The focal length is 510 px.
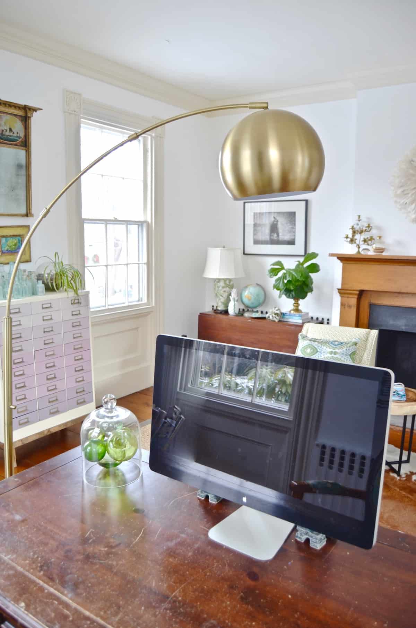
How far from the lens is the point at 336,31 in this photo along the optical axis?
126 inches

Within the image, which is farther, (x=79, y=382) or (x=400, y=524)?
(x=79, y=382)

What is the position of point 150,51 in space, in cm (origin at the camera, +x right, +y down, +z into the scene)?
(-41, -186, 360)

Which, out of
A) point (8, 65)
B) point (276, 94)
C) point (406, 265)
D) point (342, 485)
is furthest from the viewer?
point (276, 94)

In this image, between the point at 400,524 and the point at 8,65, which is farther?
the point at 8,65

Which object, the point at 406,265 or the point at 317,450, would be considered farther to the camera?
the point at 406,265

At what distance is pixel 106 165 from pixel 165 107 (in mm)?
925

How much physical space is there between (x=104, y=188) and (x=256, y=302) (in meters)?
1.79

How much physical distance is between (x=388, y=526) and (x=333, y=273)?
2.54 metres

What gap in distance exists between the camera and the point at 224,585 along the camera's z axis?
1.05m

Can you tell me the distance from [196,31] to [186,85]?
124 cm

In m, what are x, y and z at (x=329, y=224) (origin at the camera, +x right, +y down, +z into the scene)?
(1.09, -0.81, 4.59)

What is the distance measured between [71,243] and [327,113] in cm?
252

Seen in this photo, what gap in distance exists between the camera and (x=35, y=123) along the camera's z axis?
137 inches

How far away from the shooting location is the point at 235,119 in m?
5.05

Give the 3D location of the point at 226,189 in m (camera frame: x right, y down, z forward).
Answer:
(0.05, -0.32, 1.28)

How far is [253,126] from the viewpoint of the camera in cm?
115

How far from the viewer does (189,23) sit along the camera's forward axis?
3.10 meters

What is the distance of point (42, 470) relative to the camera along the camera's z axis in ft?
5.08

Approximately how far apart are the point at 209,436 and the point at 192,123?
4.24 meters

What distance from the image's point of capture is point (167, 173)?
4.68 metres

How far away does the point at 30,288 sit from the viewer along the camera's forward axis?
331 centimetres

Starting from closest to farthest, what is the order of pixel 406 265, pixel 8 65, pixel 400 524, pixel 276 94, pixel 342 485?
pixel 342 485 < pixel 400 524 < pixel 8 65 < pixel 406 265 < pixel 276 94
